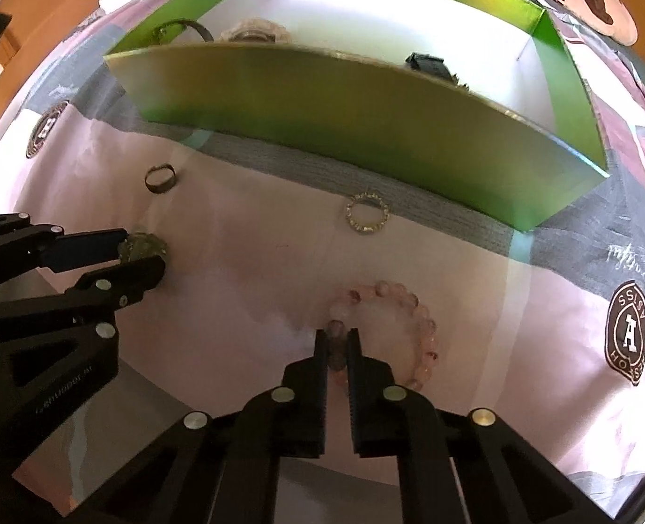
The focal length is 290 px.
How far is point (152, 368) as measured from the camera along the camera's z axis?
0.127 m

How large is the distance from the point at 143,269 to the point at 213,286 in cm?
3.8

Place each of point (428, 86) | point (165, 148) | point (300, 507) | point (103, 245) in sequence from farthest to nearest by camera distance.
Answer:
point (165, 148) > point (103, 245) > point (300, 507) > point (428, 86)

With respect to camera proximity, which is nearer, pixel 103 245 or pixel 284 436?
pixel 284 436

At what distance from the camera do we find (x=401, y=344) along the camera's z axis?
0.422ft

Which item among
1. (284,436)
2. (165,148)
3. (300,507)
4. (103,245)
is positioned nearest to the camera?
(284,436)

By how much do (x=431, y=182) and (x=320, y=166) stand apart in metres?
0.061

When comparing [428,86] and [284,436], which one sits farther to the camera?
[428,86]

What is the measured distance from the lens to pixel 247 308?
5.35 inches

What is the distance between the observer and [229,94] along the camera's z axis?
127 mm

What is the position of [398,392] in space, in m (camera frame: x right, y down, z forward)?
(0.022, 0.038, 0.075)

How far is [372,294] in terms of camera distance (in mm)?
136

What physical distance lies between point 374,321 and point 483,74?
0.223 meters

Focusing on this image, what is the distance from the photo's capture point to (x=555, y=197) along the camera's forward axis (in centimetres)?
10.2

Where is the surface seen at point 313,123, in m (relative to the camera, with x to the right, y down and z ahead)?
(-0.005, -0.069, 0.132)

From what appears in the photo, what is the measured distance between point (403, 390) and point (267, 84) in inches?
5.26

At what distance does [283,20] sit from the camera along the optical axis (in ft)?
0.672

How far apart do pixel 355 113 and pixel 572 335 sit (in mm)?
177

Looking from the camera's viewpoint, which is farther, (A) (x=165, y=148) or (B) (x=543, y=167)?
(A) (x=165, y=148)

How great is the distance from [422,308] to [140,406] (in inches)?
6.31

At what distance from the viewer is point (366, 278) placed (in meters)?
0.138

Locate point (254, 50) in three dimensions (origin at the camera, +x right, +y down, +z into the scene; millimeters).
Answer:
(-29, -87, 93)

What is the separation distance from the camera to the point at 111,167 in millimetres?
164
